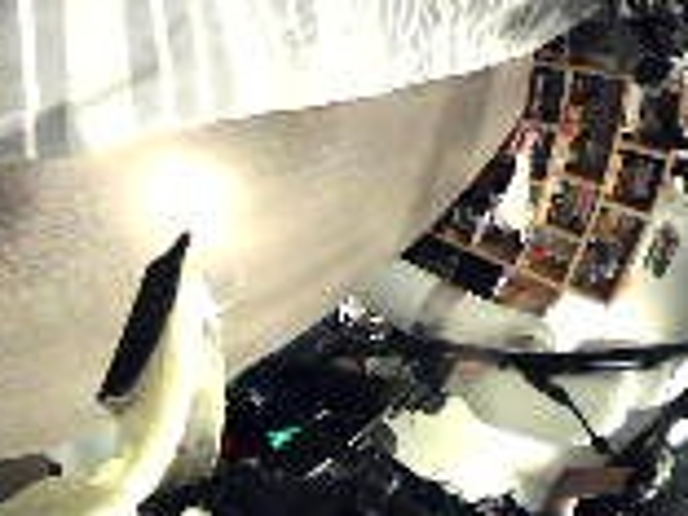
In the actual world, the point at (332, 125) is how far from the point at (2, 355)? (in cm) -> 25.8 centimeters
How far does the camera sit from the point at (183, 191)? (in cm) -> 16.4 centimeters
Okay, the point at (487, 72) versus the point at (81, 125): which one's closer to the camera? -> the point at (81, 125)
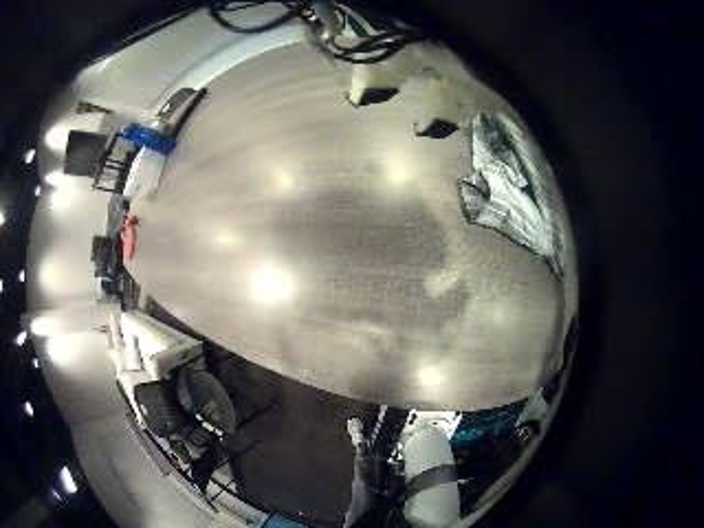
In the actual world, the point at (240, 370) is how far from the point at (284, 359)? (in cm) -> 131.8 centimeters
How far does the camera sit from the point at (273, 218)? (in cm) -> 23.5 centimeters
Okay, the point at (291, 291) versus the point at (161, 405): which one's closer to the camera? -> the point at (291, 291)
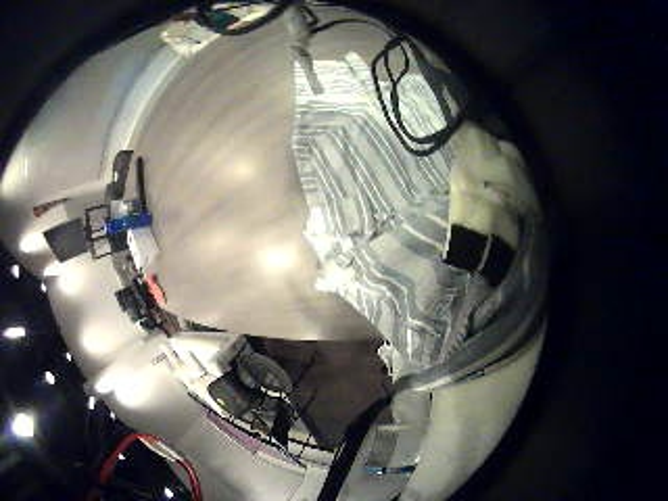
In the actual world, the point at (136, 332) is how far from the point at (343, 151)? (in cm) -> 523.0 centimeters
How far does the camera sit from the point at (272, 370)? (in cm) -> 113.5 centimeters
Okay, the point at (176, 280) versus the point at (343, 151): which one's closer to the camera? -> the point at (343, 151)
